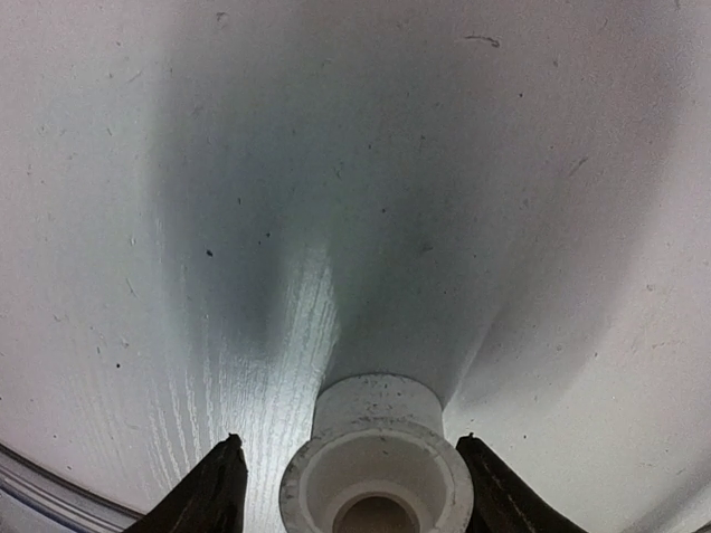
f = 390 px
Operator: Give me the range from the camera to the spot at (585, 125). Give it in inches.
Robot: 2.6 in.
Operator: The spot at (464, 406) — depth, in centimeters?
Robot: The spot at (464, 406) sits about 10.5 cm away.
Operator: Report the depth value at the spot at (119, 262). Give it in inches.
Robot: About 3.4 in.
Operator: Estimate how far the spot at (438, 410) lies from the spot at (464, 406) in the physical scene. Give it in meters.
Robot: It comes to 0.010 m.
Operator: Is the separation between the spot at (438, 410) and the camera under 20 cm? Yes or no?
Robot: yes
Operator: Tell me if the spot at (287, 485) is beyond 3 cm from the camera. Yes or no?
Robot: yes
